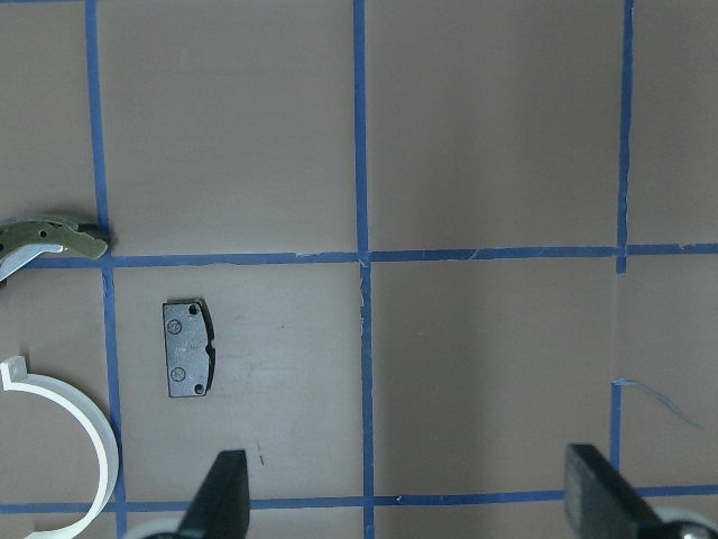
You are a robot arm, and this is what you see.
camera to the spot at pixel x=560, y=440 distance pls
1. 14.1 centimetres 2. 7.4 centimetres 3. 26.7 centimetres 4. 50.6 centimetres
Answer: 4
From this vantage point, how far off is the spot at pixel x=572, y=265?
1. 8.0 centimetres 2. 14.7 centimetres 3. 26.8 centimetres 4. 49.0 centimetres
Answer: 4
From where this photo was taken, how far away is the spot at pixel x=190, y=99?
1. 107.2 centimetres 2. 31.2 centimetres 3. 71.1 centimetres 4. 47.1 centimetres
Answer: 4
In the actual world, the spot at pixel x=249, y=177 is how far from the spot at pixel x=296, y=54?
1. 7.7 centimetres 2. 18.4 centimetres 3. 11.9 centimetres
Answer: 3
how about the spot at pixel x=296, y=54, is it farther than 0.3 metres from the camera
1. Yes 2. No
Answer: 1
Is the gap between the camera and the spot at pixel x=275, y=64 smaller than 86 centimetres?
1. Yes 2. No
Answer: 1
